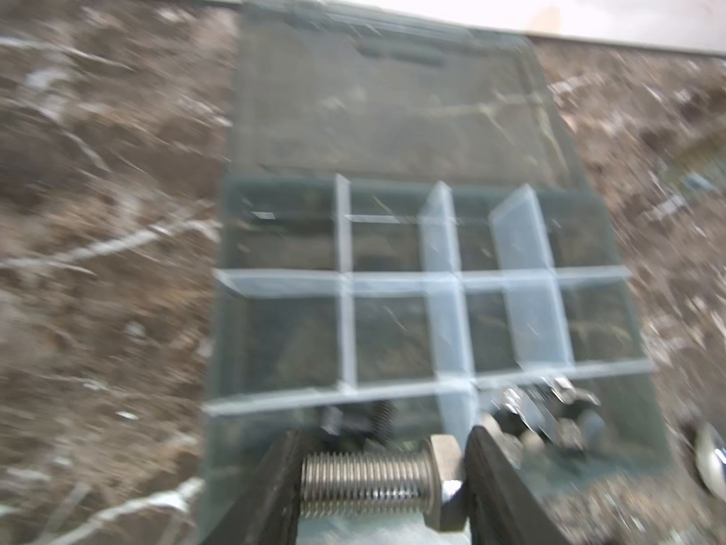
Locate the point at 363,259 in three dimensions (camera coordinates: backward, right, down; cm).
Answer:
(-24.7, 0.1, -1.0)

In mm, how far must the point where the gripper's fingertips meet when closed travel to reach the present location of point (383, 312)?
146

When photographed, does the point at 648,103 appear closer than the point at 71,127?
No

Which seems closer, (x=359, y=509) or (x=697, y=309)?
(x=359, y=509)

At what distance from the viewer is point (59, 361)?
20.5 cm

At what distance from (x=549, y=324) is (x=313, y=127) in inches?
9.55

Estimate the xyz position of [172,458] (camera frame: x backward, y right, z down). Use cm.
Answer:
(-20.0, -11.8, 10.9)

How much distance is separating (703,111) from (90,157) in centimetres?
67.7

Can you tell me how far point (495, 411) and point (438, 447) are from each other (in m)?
0.17

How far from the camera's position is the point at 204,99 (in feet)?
0.87

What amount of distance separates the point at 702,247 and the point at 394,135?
1.183ft

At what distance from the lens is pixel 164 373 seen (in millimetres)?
211

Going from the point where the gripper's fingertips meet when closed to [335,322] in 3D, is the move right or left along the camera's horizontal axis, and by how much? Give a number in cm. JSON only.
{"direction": "left", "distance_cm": 2.5}

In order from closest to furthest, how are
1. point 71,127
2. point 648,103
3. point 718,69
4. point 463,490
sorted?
1. point 463,490
2. point 71,127
3. point 648,103
4. point 718,69

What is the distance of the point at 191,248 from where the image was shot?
23.4cm

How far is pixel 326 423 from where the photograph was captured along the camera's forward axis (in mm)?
194

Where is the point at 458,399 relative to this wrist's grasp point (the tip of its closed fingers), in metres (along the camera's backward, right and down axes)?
(-0.099, 0.056, 0.026)

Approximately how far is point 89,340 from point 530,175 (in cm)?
38.3

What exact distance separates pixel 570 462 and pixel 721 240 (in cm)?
32.1

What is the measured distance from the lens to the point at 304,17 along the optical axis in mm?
301

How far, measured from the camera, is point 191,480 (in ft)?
0.65

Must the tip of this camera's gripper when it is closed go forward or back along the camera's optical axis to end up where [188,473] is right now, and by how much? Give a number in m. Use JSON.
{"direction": "forward", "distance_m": 0.105}

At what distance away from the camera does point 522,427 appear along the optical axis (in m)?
0.22

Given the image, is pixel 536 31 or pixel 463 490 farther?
pixel 536 31

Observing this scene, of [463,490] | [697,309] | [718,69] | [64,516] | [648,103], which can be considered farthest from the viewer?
[718,69]

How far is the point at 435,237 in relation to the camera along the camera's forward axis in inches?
8.90

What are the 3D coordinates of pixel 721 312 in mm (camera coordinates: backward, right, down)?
(-295, 378, 39)
